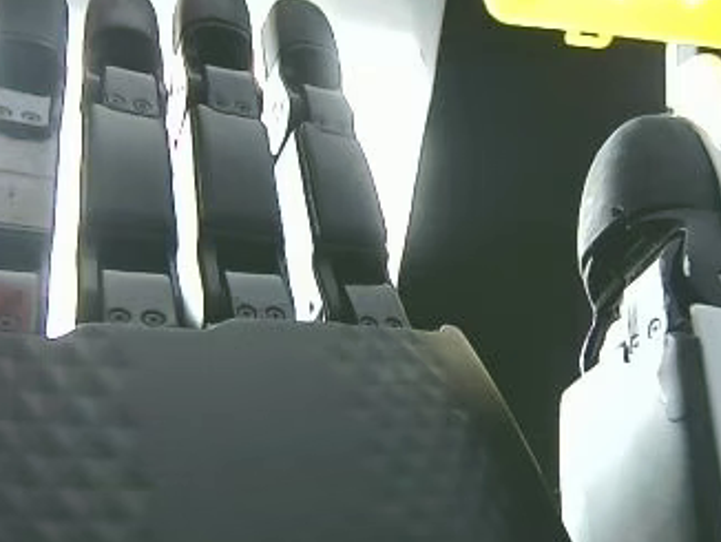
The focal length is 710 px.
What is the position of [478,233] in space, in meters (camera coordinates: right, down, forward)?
(0.121, -0.038, 0.719)

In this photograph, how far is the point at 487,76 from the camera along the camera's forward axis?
696 mm

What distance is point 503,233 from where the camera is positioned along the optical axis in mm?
723

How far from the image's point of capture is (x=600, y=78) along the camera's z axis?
71.0 cm

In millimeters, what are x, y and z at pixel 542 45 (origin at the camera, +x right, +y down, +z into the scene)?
(181, -224, 697)

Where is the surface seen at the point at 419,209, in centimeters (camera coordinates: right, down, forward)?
(5.9, -6.1, 70.4)

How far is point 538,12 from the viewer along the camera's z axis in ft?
1.611

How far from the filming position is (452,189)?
2.319 feet

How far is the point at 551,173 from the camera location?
0.720 metres

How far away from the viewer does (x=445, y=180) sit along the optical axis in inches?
27.72

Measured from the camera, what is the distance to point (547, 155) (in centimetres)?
71.7

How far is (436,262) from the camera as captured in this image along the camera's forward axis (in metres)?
0.717
